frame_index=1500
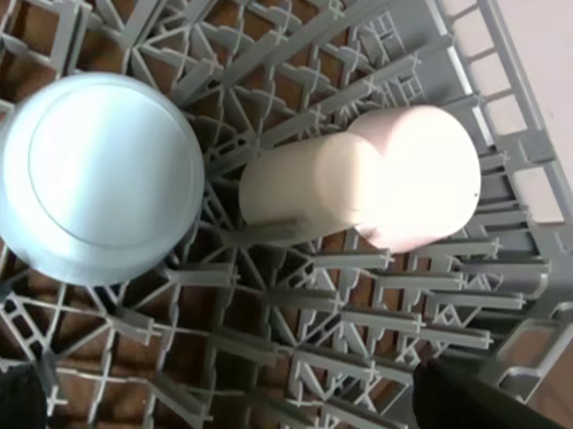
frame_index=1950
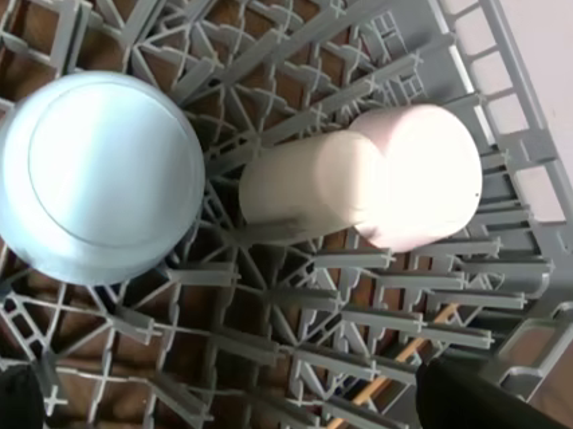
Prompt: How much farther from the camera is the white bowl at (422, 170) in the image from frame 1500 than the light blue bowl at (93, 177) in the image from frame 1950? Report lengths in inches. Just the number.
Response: 4.2

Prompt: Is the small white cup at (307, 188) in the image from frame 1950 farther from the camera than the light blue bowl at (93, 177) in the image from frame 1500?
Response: Yes.

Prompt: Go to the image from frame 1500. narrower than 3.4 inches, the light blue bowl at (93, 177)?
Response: No.

